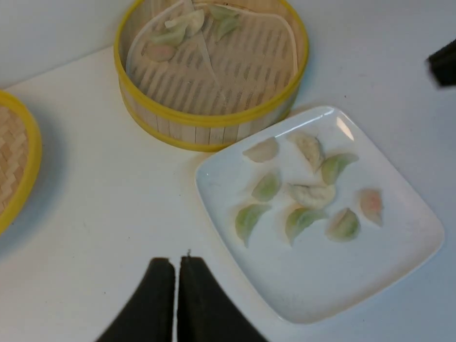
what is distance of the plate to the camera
Its depth is about 19.1 inches.

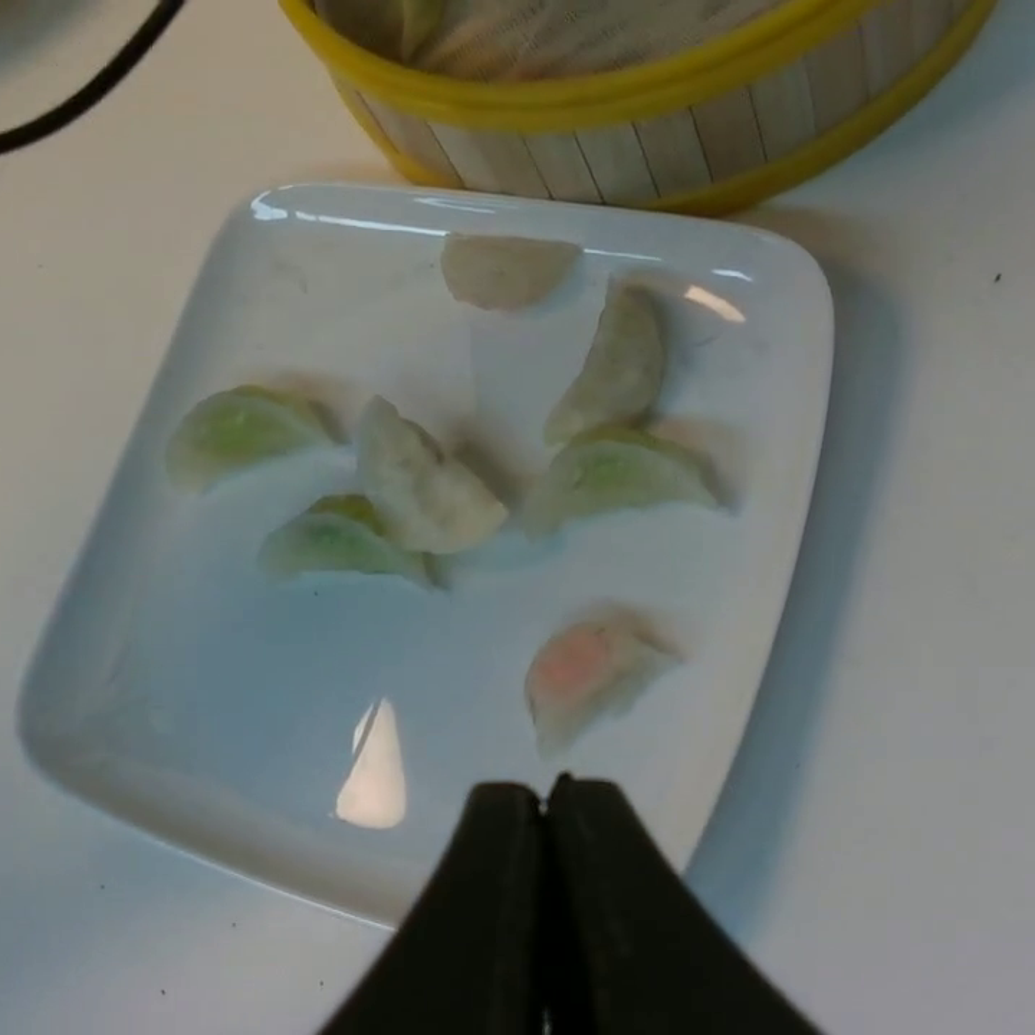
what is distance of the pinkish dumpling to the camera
Its depth is about 15.2 inches.

